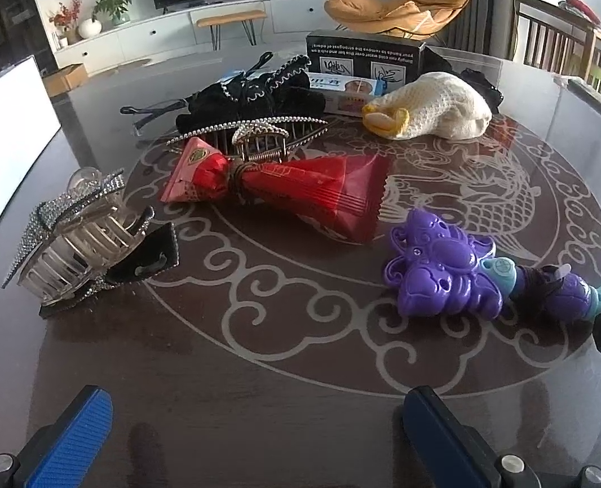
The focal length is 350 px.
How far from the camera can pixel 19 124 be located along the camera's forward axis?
0.744 ft

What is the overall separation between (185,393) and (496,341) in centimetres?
13.0

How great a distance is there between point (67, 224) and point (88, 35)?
288.8 centimetres

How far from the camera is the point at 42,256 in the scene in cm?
11.9

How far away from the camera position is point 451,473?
6.9 cm

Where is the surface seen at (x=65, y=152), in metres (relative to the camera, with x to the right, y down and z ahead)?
(-0.215, -0.094, 0.263)

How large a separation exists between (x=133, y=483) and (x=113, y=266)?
0.291 ft

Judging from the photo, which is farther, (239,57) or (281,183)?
(239,57)

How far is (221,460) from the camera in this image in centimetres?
9.7

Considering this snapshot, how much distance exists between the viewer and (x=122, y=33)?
2003 mm

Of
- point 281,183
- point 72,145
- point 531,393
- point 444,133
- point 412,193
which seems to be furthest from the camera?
point 72,145

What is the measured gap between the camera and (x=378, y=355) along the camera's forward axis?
0.411 ft

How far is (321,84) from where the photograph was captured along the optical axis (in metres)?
0.259

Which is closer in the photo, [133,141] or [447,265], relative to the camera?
[447,265]

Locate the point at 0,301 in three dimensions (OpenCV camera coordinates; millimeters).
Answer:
(-173, 28, 143)

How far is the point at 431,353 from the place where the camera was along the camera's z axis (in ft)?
0.412

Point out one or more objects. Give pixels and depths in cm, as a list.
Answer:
- purple butterfly toy wand [450, 274]: 12.9 cm
- red wrapped packet [297, 182]: 15.8 cm
- dark round table [264, 461]: 9.8 cm

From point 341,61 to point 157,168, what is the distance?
0.597 feet
